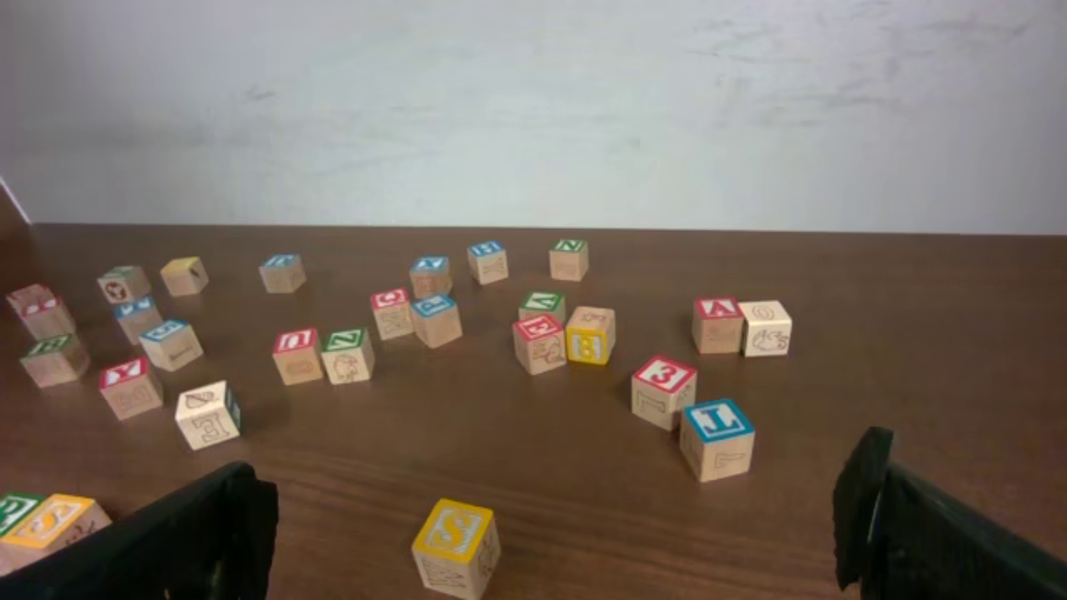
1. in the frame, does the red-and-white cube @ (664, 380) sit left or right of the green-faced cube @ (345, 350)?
Right
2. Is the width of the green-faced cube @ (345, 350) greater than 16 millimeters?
Yes
